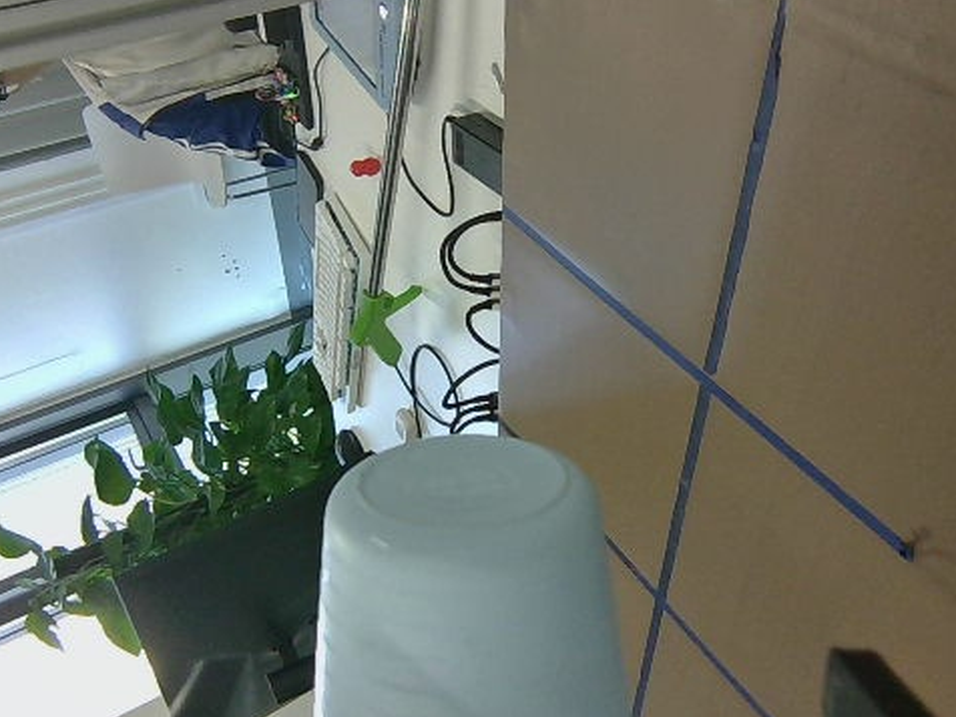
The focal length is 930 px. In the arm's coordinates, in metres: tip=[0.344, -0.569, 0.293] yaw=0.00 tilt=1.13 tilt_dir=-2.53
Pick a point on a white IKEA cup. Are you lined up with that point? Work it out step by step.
White IKEA cup: pixel (474, 703)
Going straight down, the gripper lands: right of the image
Error right in the image: about -0.012 m
Error up in the image: about -0.022 m
Image right, in the arm's axes = (cos(yaw), sin(yaw)) = (cos(0.00), sin(0.00)) = (1.000, 0.000)
Image up, in the arm's axes = (-sin(yaw), cos(yaw)) = (0.000, 1.000)
Move = error right * image right + error up * image up = -0.012 * (1.000, 0.000) + (-0.022) * (0.000, 1.000) = (-0.012, -0.022) m
Target = tip + move = (0.344, -0.569) + (-0.012, -0.022) = (0.332, -0.591) m
Distance to move = sqrt((-0.012)^2 + (-0.022)^2) = 0.025 m
Lined up (within 0.02 m)? 0.025 >= 0.02, so no
